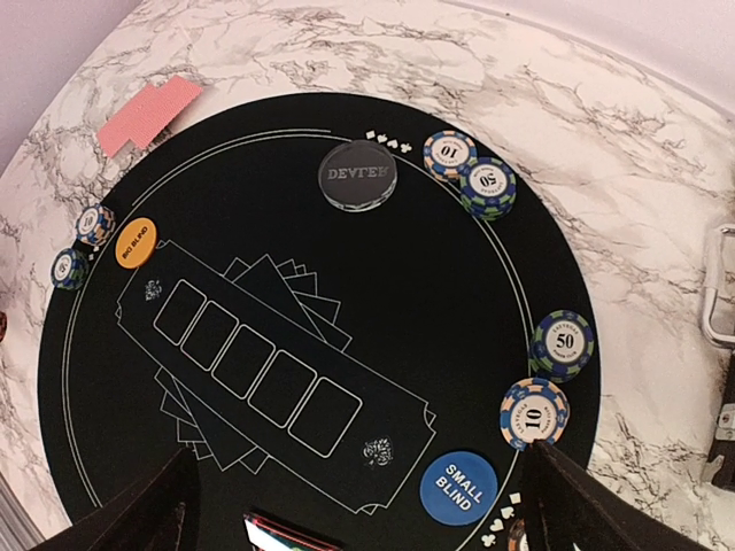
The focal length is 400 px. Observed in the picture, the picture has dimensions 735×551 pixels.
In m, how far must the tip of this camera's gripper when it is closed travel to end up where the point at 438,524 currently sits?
0.165

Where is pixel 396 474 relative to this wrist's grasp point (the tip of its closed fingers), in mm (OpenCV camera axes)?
(23, 75, 133)

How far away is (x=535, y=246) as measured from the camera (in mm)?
259

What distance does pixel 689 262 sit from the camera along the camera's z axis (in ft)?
0.769

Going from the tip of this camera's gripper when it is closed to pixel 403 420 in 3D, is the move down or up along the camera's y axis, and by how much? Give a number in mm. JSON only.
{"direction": "down", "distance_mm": 41}

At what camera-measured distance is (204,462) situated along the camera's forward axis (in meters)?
0.248

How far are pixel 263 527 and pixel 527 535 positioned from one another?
20.5 cm

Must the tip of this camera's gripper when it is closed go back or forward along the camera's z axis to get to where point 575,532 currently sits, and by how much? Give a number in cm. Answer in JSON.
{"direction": "back", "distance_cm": 3.1}

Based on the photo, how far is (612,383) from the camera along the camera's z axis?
221 millimetres

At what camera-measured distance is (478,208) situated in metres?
0.264

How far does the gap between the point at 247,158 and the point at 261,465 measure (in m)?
0.248

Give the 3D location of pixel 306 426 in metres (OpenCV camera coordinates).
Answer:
(-0.034, 0.101, 0.247)

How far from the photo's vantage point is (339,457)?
9.31 inches

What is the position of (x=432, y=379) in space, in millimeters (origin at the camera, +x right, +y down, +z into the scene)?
(47, 68, 243)

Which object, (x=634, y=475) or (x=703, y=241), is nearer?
(x=634, y=475)

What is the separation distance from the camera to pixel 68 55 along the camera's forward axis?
19.02 inches

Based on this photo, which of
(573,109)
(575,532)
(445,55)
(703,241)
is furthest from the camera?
(445,55)

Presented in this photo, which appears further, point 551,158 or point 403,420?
point 551,158

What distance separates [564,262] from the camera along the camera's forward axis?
0.252 m

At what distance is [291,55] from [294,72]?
0.102 feet

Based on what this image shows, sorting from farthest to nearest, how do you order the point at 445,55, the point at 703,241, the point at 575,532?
the point at 445,55, the point at 703,241, the point at 575,532

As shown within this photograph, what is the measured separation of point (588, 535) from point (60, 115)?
2.248 feet

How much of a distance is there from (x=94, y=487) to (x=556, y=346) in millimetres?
375

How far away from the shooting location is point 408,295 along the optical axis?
26.4cm

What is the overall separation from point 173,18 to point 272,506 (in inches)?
24.34

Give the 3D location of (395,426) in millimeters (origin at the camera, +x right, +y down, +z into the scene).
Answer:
(24, 97, 237)

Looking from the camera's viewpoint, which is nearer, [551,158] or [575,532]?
[575,532]
